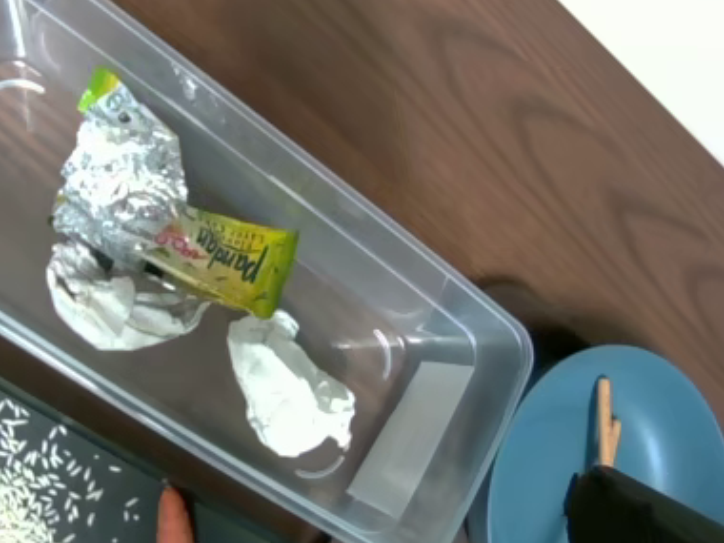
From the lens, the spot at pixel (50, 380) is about 29.9 cm away.
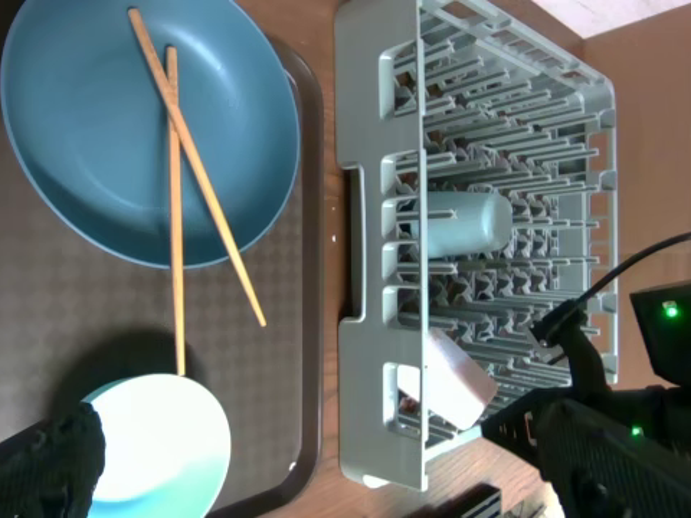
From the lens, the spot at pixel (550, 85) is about 67.1 cm away.
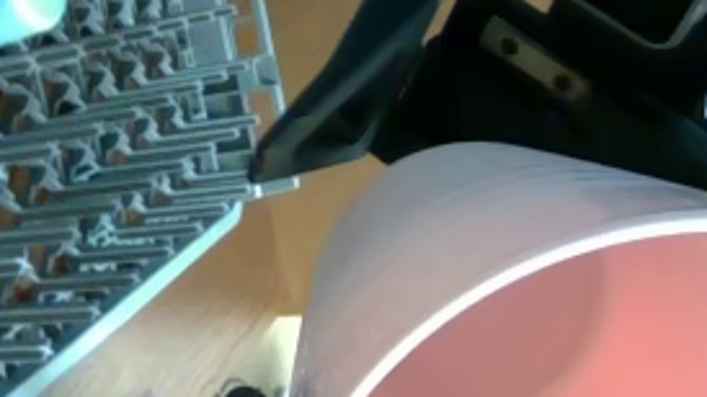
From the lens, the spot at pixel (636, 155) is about 23.8 cm away.
